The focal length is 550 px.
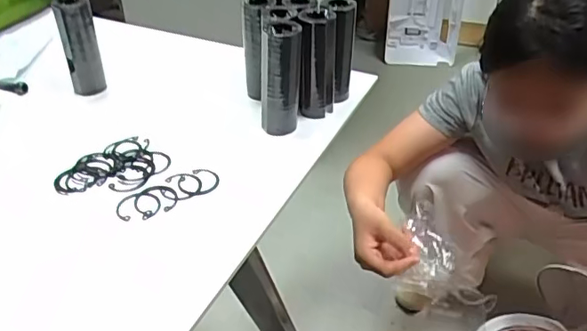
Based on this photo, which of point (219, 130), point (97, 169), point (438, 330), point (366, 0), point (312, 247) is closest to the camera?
point (97, 169)

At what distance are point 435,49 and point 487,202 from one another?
5.075 feet

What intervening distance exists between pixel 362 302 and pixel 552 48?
0.840 metres

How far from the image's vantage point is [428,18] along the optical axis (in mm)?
2509

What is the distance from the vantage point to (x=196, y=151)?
2.696 feet

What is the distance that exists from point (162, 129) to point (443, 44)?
1836mm

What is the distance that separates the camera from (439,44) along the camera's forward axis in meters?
2.409

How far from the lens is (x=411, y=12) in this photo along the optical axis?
2.463 metres

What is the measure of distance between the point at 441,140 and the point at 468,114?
0.223ft

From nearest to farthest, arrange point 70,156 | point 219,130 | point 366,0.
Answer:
1. point 219,130
2. point 70,156
3. point 366,0

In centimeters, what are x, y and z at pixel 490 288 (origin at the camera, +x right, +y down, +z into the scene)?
(41.8, 26.1, 117.1)

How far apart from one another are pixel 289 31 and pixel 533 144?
50.4 centimetres

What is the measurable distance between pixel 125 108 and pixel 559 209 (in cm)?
76.3

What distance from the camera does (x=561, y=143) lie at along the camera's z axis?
32.33 inches

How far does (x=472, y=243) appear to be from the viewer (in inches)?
42.33

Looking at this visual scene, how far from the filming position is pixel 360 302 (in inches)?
53.93

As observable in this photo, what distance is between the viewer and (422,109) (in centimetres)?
100.4

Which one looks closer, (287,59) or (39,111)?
(287,59)

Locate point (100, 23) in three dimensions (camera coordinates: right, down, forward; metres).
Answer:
(-0.283, -0.207, 0.807)

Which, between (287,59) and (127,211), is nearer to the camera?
(127,211)

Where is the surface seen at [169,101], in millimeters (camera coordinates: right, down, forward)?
(-185, -95, 822)

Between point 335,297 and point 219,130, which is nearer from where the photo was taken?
point 219,130

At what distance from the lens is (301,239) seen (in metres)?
1.323
